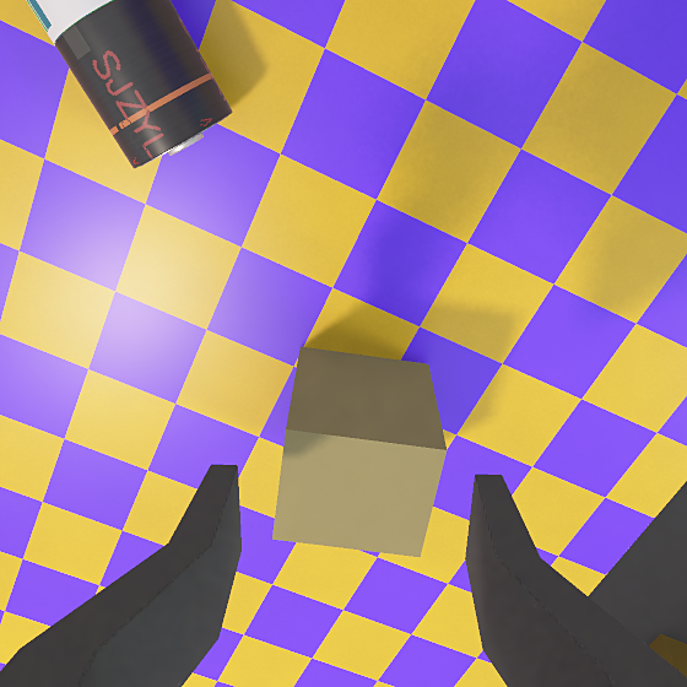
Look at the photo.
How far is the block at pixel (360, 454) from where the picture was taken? 15.3 centimetres
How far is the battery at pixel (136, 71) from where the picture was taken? 13.5 centimetres
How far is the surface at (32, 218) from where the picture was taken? 17.5 centimetres
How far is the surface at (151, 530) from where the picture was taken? 21.9 centimetres
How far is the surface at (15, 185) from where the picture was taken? 17.2 centimetres
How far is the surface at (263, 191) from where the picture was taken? 17.1 centimetres
